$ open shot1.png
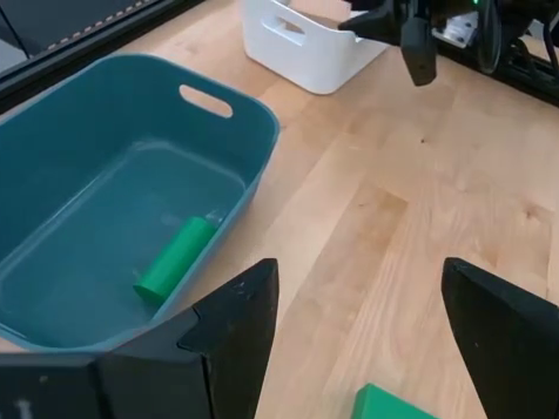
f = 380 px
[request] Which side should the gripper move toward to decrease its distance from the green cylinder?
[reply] Left.
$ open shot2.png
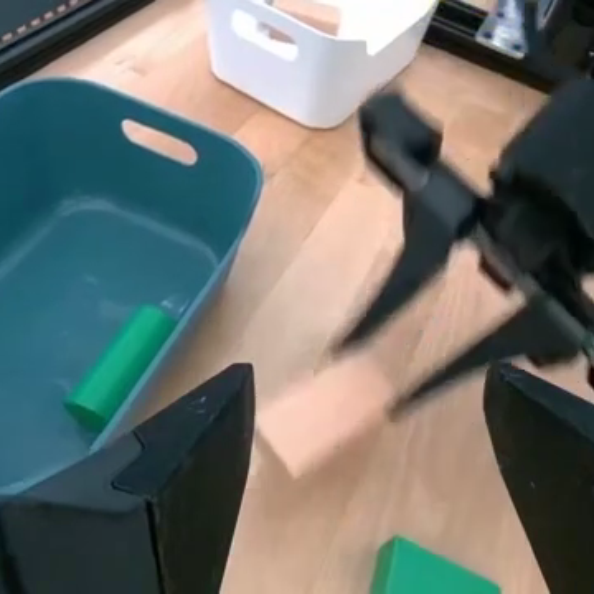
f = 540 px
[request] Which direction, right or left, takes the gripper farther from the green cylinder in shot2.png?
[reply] Right.
